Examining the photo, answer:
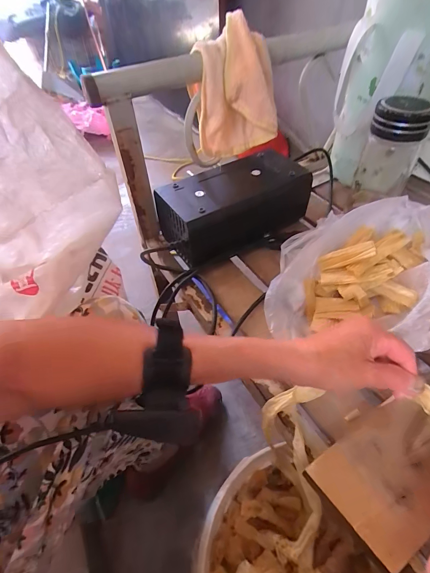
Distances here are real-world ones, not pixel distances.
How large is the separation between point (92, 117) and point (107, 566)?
6.033 ft

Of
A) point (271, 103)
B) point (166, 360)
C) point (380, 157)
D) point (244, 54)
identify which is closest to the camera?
point (166, 360)

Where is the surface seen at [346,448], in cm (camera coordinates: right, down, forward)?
(11.5, 14.2, 27.5)

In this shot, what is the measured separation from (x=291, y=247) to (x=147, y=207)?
22.5 centimetres

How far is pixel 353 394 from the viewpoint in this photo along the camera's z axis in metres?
0.322

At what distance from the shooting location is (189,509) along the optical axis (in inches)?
22.03

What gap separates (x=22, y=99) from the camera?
257 mm

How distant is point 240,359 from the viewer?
0.801ft

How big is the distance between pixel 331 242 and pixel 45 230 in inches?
13.11

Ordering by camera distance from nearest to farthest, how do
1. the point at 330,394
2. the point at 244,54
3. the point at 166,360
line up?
the point at 166,360
the point at 330,394
the point at 244,54

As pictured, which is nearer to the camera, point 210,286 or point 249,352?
point 249,352

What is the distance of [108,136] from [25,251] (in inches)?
64.15

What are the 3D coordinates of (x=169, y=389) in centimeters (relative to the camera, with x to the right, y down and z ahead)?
(-3.6, 8.2, 25.2)

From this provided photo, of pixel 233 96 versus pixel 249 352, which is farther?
pixel 233 96

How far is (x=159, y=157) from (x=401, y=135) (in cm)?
136.0

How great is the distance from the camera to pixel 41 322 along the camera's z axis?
0.777 ft

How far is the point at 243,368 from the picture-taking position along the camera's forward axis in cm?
24.7

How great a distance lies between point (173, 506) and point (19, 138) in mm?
599

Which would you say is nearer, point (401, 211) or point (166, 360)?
point (166, 360)

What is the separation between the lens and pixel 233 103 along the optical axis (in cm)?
40.7

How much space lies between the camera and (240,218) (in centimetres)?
42.9

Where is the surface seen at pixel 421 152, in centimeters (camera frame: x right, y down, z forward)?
(34.5, -22.2, 52.6)

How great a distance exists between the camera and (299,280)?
0.381m
